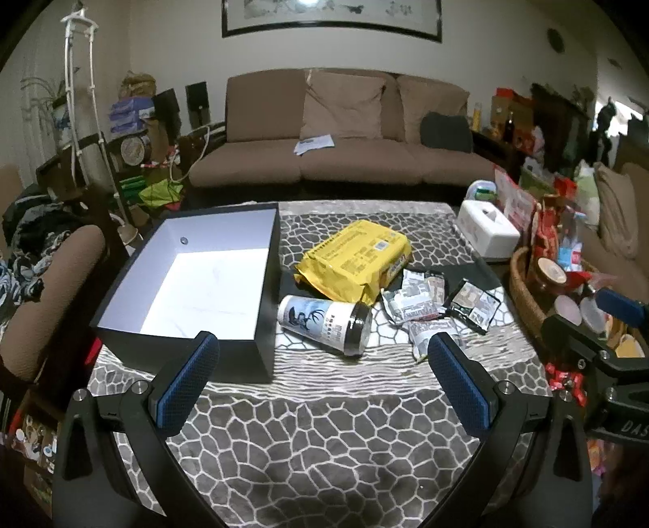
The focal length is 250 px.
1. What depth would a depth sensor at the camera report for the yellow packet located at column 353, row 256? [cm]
45.1 cm
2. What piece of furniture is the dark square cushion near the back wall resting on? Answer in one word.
Sofa
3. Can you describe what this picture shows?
A robot's black arms with blue-padded grippers reach toward a patterned table holding an open box, a yellow packet, a canister and small packets in a cluttered living room with brown sofas.
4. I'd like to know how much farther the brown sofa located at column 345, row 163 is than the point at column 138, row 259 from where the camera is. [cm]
75.7 cm
